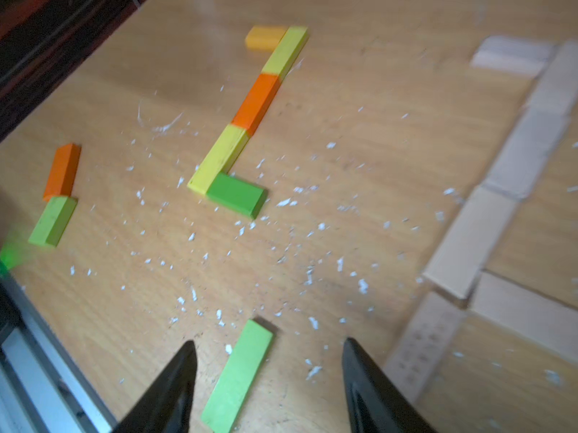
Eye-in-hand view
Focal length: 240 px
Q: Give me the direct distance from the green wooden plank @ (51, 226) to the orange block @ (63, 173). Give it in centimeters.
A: 7.7 cm.
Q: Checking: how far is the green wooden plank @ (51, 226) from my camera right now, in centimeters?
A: 30.2 cm.
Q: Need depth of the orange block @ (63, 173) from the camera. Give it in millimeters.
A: 338 mm.
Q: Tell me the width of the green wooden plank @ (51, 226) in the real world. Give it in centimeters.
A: 3.4 cm.
